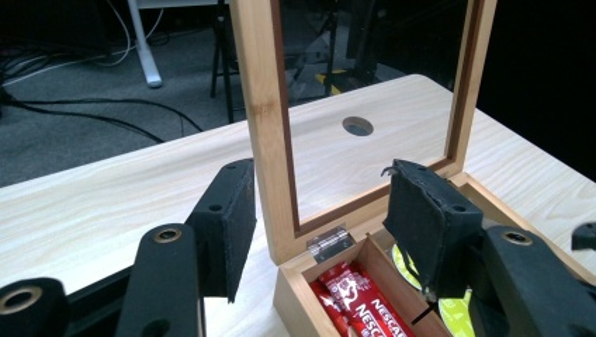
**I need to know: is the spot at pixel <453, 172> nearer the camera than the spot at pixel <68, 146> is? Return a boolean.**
true

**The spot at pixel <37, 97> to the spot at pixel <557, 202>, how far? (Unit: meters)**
1.868 meters

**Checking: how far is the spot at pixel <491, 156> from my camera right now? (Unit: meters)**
0.471 meters

